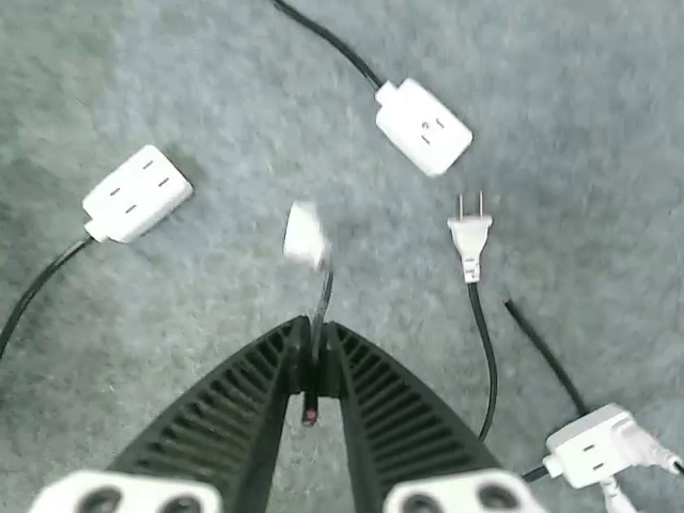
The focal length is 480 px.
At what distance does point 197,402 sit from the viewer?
0.308ft

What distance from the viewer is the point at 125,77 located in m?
0.27

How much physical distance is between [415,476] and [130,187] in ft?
0.74

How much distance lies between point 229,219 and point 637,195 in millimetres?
251

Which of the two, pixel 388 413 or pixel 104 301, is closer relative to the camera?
pixel 388 413

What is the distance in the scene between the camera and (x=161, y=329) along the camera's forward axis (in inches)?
10.94

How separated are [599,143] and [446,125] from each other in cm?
10.4

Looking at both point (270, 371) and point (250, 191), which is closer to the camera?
point (270, 371)

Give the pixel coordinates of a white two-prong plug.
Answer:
(304, 234)

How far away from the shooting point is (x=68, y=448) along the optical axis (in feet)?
0.90

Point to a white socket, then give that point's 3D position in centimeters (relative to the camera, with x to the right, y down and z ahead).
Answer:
(588, 454), at (13.9, 11.7, 28.5)

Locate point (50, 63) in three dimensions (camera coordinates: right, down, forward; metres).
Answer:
(-0.166, -0.106, 0.265)

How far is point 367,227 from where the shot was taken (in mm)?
286

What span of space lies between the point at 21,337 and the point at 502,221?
286mm

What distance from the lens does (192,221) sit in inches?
10.89

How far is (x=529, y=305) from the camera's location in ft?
0.98

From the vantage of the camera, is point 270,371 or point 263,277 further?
point 263,277

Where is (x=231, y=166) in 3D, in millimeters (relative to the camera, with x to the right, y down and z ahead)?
(-70, -52, 277)

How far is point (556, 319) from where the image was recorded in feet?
0.99
